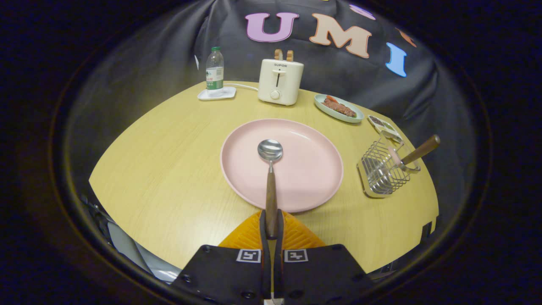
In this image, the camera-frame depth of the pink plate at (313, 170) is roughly 21.9 centimeters.
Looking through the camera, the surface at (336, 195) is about 19.6 centimeters away.
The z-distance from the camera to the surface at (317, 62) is 51.9 centimeters.
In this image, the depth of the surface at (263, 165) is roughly 21.4 centimeters.
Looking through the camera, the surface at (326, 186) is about 19.5 centimeters away.
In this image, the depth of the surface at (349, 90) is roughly 59.6 centimeters.
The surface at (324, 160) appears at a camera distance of 23.3 centimeters.
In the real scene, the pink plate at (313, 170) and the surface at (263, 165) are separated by 8.3 centimeters, point to point.
